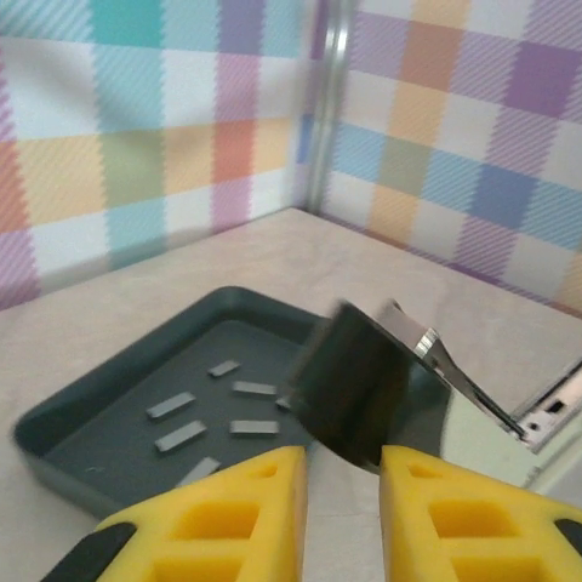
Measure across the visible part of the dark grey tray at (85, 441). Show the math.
Physical span ≈ 24.8 cm
Opposite edges: (22, 451), (294, 356)
Span in pixels = √((294 − 22)² + (451 − 356)²) = 288 px
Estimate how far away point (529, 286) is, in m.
0.783
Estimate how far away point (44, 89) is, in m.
0.453
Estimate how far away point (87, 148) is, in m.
0.512
